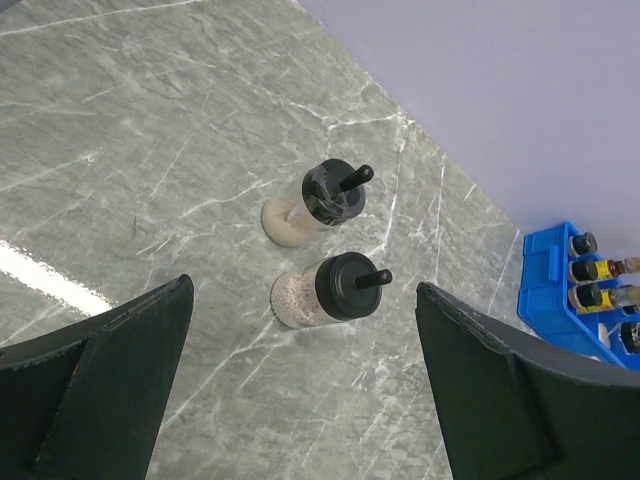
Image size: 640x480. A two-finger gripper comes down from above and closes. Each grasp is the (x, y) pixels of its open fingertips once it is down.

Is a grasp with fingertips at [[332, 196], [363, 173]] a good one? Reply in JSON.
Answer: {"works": true}

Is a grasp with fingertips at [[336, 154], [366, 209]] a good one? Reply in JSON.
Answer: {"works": true}

